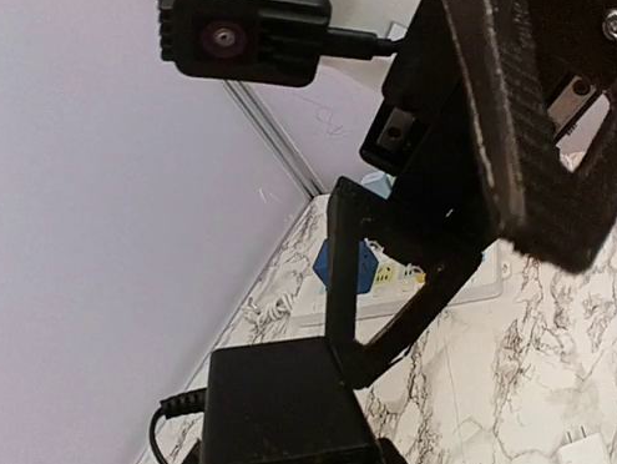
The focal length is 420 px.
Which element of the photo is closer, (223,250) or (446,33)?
(446,33)

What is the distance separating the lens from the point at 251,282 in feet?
2.68

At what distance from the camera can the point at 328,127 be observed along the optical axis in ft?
2.69

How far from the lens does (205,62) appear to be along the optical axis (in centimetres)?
13.2

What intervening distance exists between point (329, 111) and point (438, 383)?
0.55 meters

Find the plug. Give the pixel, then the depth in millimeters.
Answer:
[283, 433], 75 millimeters

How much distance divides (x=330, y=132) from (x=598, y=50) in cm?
77.1

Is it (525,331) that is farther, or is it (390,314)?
(390,314)

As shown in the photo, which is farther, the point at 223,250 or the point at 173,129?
the point at 223,250

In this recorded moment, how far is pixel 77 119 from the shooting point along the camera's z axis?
1.954ft

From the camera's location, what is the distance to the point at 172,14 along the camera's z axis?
115 mm

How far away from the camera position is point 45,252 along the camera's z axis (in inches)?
21.50

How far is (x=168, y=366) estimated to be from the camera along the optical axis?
0.67 m

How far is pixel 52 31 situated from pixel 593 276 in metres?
0.85

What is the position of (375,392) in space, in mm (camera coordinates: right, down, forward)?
(79, 183, 457)

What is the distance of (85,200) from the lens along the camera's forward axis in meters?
0.60

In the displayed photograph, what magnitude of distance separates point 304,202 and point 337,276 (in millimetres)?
801

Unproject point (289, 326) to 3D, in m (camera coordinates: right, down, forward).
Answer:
(-0.028, 0.145, 0.638)
